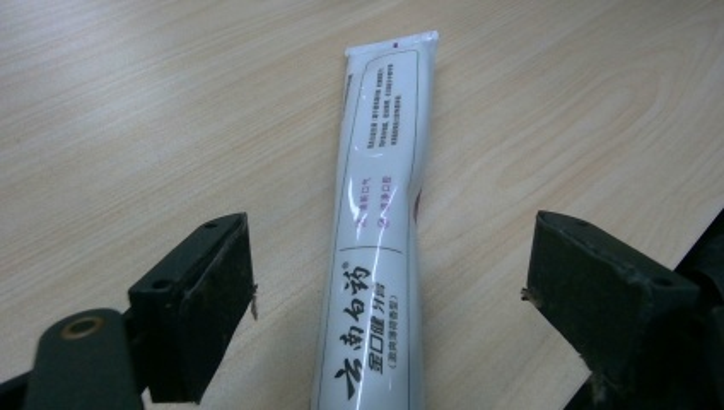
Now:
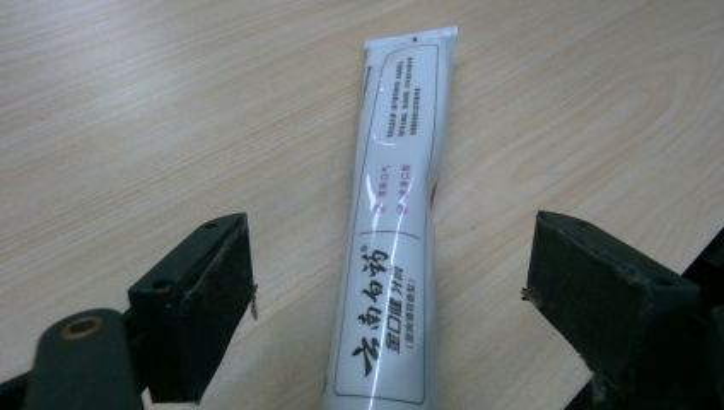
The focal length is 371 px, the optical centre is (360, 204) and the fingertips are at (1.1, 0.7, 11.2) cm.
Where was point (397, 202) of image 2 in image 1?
[378, 216]
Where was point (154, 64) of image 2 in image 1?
[136, 79]
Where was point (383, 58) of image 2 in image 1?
[364, 66]
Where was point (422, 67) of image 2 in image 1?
[403, 74]
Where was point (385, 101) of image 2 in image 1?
[365, 111]
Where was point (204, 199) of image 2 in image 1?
[186, 217]
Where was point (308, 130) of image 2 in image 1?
[290, 142]
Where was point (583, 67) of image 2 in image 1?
[566, 67]
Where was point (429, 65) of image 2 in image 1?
[409, 72]
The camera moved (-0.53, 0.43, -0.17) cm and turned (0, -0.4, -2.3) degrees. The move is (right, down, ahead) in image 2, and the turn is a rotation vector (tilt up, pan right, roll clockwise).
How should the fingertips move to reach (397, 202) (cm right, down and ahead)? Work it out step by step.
Same point in image 1: (378, 216)
Lens distortion: small
With the camera's turn undone = (378, 216) rotated by (0, 0.4, 2.3) degrees = (380, 217)
Disparity in x = 380 - 397 = -17 px
Pixels from centre = 380 - 360 = 20 px
Depth = (focal length * move right - pixels from centre * move ahead) / disparity = (371 * (-0.53) - 20 * (-0.17)) / (-17) = (-196.63 - (-3.4)) / (-17) = -193.23 / (-17) = 11.4 cm
Right of the camera = (x - centre x) * depth / focal length = (397 - 360) * 11.4 / 371 = 1.1 cm
Down from the camera = (y - centre y) * depth / focal length = (202 - 204) * 11.4 / 371 = -0.1 cm
Offset = (right, down, depth) - fingertips = (1.1, -0.1, 11.4) - (1.1, 0.7, 11.2) = (0.0, -0.8, 0.2) cm
Would closing now pinch that exact spot? yes
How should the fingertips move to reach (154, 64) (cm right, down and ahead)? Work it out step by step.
Same point in image 1: (136, 79)
Lens distortion: small
With the camera's turn undone = (136, 79) rotated by (0, 0.4, 2.3) degrees = (145, 71)
Disparity in x = 145 - 154 = -9 px, too small to triangulate
Estimated depth ≈ 18.1 cm
Right of the camera = (x - centre x) * depth / focal length = (154 - 360) * 18.1 / 371 = -10.1 cm
Down from the camera = (y - centre y) * depth / focal length = (64 - 204) * 18.1 / 371 = -6.8 cm
Offset = (right, down, depth) - fingertips = (-10.1, -6.8, 18.1) - (1.1, 0.7, 11.2) = (-11.2, -7.5, 6.9) cm
Would closing now pinch that exact spot? no
